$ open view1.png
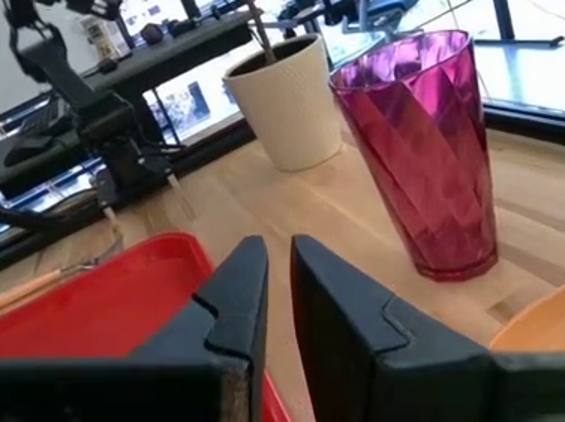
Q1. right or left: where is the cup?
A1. right

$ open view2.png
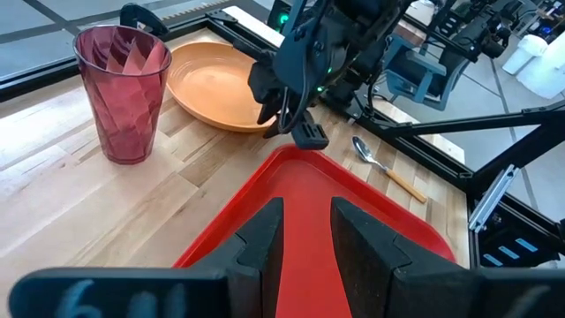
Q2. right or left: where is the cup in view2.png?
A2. left

